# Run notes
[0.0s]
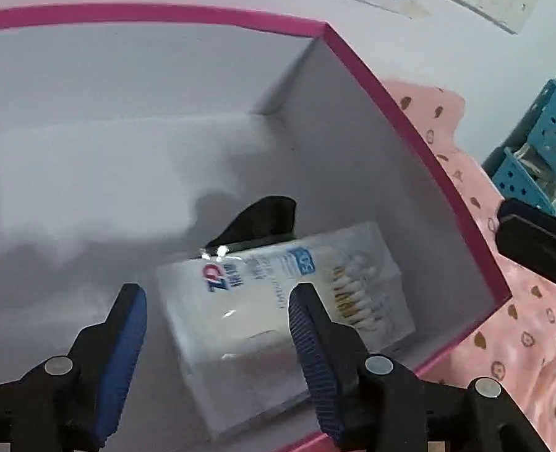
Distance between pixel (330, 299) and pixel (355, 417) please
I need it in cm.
13.5 cm
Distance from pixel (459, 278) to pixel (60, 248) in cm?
24.5 cm
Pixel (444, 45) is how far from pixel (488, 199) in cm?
20.4 cm
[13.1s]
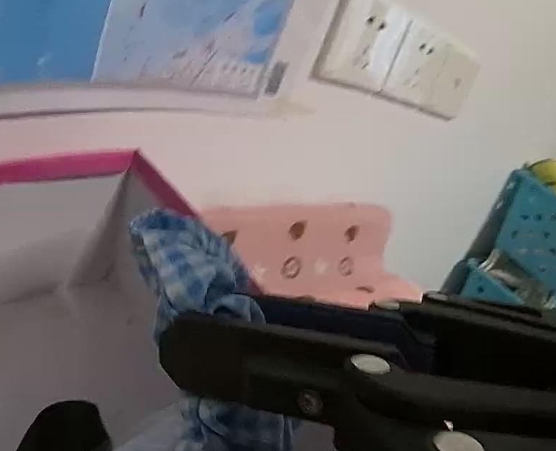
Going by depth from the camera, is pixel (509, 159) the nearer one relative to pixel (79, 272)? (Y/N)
N
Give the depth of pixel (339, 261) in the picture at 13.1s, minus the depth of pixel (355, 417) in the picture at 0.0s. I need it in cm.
38.4 cm
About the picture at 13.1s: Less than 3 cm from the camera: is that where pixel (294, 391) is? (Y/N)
N
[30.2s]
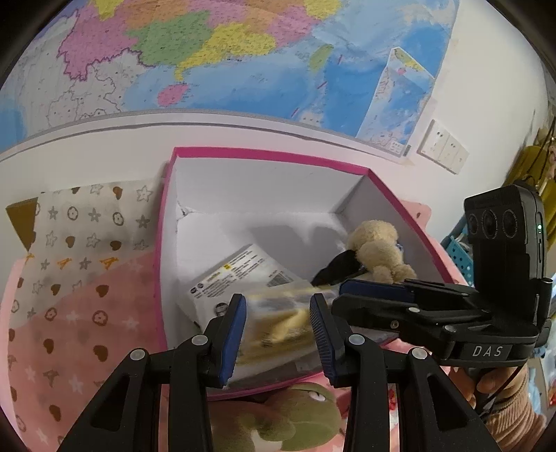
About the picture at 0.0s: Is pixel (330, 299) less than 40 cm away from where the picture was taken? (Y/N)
Y
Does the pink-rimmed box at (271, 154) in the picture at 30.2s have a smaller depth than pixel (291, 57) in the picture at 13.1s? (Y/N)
Y
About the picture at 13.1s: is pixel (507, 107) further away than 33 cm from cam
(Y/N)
Y
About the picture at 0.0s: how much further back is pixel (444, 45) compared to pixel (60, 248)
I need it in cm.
20.7 cm
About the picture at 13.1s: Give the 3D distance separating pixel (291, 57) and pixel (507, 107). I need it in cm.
42.0 cm
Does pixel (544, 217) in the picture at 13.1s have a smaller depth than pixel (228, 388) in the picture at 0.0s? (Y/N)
N
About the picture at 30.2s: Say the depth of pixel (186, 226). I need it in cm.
26.7 cm
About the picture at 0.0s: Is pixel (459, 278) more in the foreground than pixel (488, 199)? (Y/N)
Y
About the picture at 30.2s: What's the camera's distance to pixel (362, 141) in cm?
30.8 cm
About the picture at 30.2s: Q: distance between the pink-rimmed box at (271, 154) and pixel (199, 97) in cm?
11.8 cm
